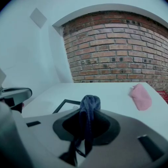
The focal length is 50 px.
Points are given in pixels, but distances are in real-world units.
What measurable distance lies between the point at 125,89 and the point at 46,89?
603 millimetres

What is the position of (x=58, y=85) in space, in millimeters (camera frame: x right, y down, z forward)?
(-245, 14, 443)

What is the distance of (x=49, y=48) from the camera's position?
35.9 cm

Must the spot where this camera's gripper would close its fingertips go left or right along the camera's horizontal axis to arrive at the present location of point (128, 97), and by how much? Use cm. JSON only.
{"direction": "right", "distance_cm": 19.3}

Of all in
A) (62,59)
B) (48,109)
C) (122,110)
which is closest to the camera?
(122,110)

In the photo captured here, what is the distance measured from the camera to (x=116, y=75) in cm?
45.8

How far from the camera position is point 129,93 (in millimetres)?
180

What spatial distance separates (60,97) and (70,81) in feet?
1.354

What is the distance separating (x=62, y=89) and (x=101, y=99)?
0.875 ft

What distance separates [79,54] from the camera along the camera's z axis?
49.6 cm

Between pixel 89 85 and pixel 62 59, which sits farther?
pixel 62 59

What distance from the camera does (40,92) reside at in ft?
1.225

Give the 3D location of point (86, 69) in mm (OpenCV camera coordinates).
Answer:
(24, -163, 549)

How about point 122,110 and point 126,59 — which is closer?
point 122,110

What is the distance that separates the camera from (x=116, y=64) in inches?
16.29

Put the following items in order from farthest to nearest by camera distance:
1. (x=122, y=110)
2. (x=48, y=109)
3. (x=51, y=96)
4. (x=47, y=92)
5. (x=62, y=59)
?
(x=62, y=59), (x=47, y=92), (x=51, y=96), (x=48, y=109), (x=122, y=110)

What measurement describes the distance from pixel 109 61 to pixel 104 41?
0.661 feet

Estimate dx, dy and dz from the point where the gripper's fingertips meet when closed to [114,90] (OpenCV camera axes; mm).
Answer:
(155, -19, 120)

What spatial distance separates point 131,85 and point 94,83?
24.7cm

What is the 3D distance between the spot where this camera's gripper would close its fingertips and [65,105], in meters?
0.124

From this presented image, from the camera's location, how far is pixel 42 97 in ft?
0.982

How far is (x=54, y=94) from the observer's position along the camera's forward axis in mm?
305

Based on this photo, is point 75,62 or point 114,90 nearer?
point 114,90

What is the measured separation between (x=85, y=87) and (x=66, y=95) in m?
0.122

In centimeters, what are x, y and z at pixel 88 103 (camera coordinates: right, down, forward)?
(1.0, 4.2, 10.1)

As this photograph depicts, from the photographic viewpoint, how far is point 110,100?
0.591 feet

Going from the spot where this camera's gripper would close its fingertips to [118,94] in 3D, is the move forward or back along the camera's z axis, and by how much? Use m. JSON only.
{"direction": "forward", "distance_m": 0.091}
